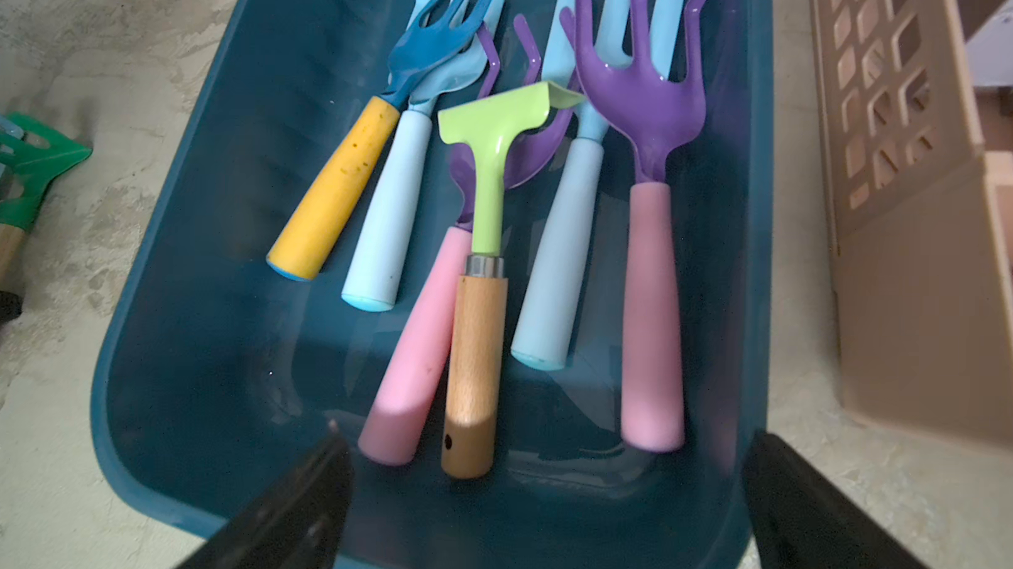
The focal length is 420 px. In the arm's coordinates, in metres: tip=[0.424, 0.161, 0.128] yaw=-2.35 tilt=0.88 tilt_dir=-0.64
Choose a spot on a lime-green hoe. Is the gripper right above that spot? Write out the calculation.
Lime-green hoe: pixel (489, 166)
Where the gripper would land: (590, 446)
Gap right in the image: about -0.039 m
Gap up in the image: about 0.111 m
Image right, in the arm's axes = (cos(yaw), sin(yaw)) = (cos(-2.35), sin(-2.35)) = (-0.703, -0.711)
Image up, in the arm's axes = (-sin(yaw), cos(yaw)) = (0.711, -0.703)
Move = gap right * image right + gap up * image up = -0.039 * (-0.703, -0.711) + 0.111 * (0.711, -0.703) = (0.106, -0.050) m
Goal = tip + move = (0.424, 0.161) + (0.106, -0.050) = (0.530, 0.111) m
Length of the move = sqrt(0.106^2 + (-0.050)^2) = 0.117 m
Lined up (within 0.02 m)? 0.117 >= 0.02, so no
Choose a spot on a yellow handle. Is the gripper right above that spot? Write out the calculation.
Yellow handle: pixel (345, 179)
Where the gripper would land: (590, 446)
Gap right in the image: about -0.129 m
Gap up in the image: about 0.123 m
Image right, in the arm's axes = (cos(yaw), sin(yaw)) = (cos(-2.35), sin(-2.35)) = (-0.703, -0.711)
Image up, in the arm's axes = (-sin(yaw), cos(yaw)) = (0.711, -0.703)
Move = gap right * image right + gap up * image up = -0.129 * (-0.703, -0.711) + 0.123 * (0.711, -0.703) = (0.178, 0.005) m
Goal = tip + move = (0.424, 0.161) + (0.178, 0.005) = (0.602, 0.166) m
Length of the move = sqrt(0.178^2 + 0.005^2) = 0.178 m
Lined up (within 0.02 m)? 0.178 >= 0.02, so no
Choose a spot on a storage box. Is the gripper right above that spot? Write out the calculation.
Storage box: pixel (169, 311)
Where the gripper would land: (590, 446)
Gap right in the image: about -0.180 m
Gap up in the image: about 0.050 m
Image right, in the arm's axes = (cos(yaw), sin(yaw)) = (cos(-2.35), sin(-2.35)) = (-0.703, -0.711)
Image up, in the arm's axes = (-sin(yaw), cos(yaw)) = (0.711, -0.703)
Move = gap right * image right + gap up * image up = -0.180 * (-0.703, -0.711) + 0.050 * (0.711, -0.703) = (0.162, 0.093) m
Goal = tip + move = (0.424, 0.161) + (0.162, 0.093) = (0.586, 0.254) m
Length of the move = sqrt(0.162^2 + 0.093^2) = 0.187 m
Lined up (within 0.02 m)? 0.187 >= 0.02, so no
